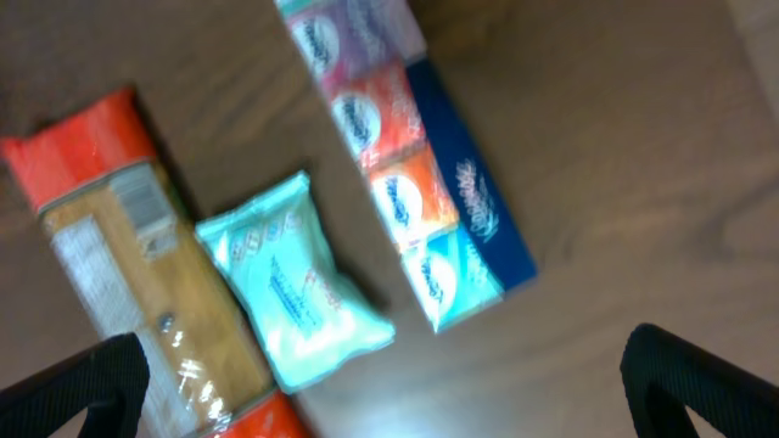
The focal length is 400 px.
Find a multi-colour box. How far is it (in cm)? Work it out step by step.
Position in the image: (414, 170)
Endpoints: (358, 165), (459, 117)
Apparent size = sqrt((459 - 358)^2 + (165 - 117)^2) = 112 px
Real size: about 6.8 cm
Depth = focal length * real size / apparent size = 400 * 6.8 / 112 = 24.3 cm
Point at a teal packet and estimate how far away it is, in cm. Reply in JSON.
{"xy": [286, 286], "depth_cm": 26.2}
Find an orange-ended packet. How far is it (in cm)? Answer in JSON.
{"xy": [110, 243], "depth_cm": 25.9}
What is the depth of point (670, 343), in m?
0.08
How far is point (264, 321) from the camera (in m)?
0.27
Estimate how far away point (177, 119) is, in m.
0.29
